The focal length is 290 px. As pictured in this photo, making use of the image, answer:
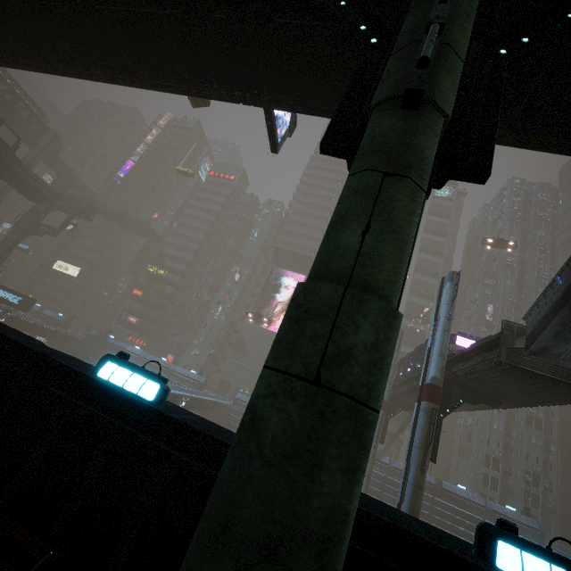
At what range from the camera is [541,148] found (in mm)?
8273

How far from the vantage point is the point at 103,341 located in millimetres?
50750

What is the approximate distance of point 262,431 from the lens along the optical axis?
1593 millimetres

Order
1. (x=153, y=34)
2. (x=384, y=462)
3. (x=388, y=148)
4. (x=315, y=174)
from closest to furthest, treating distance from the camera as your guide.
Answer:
(x=388, y=148) < (x=153, y=34) < (x=384, y=462) < (x=315, y=174)

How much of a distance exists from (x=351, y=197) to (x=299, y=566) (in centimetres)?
229

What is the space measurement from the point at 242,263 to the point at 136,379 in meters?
65.1

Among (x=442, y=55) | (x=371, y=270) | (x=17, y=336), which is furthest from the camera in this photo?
(x=17, y=336)

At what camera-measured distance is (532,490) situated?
4659cm

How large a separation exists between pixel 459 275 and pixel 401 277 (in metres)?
19.9

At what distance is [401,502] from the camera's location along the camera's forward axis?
51.6 ft

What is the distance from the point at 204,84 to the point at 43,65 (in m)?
7.77

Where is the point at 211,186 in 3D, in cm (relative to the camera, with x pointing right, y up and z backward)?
(-1975, 2670, -7662)

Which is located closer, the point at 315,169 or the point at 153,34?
the point at 153,34

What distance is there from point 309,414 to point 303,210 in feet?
227

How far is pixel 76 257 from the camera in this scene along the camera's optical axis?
7512cm

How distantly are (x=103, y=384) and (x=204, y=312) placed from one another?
66601 millimetres

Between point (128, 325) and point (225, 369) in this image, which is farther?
point (128, 325)

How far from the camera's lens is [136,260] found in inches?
2778

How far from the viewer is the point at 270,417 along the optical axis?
161 cm

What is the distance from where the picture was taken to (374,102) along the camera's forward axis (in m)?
2.83

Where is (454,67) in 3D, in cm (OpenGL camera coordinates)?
(170, 220, -287)

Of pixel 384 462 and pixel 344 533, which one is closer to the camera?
pixel 344 533

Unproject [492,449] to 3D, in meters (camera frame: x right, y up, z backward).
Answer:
(35.94, -28.37, -49.47)
